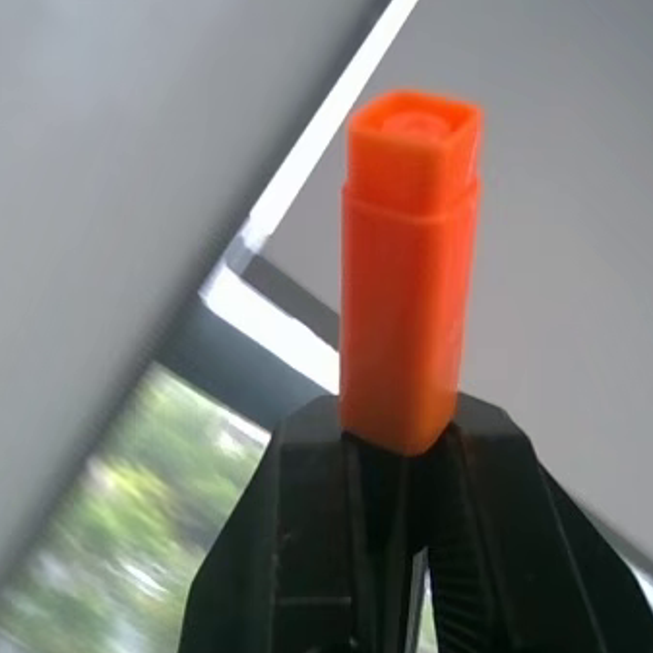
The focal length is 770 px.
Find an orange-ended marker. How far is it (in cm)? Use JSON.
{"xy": [413, 142], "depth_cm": 6.5}
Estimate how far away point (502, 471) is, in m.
0.08
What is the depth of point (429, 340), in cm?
7.4
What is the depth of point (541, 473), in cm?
7.7
